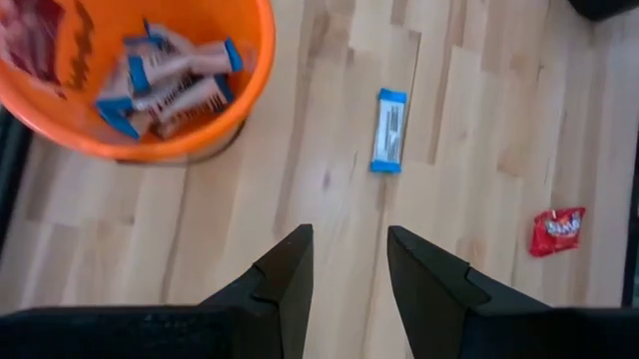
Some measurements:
1. how much do we shift the wrist sideways to center the fingers on the orange pail seen at (150, 90)
15.5 cm left
2. On which side, left or right, of the fingers is the blue-and-white bar seen at (388, 130)?
right
3. Relative to the claw's center line in the wrist camera, how far up or down is the orange pail seen at (150, 90)?
3.6 cm up
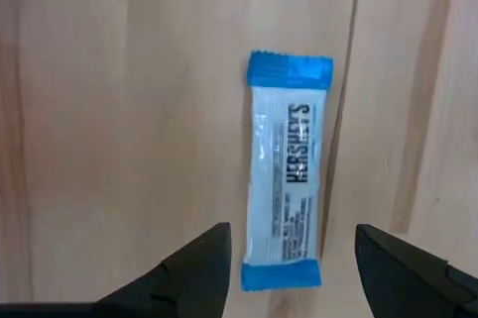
4. how much do we shift the wrist sideways to center the fingers on the blue candy bar seen at (286, 170)
0.2 cm left
5. Relative to the claw's center line in the wrist camera, how far up or down is the blue candy bar seen at (286, 170)?
1.5 cm up
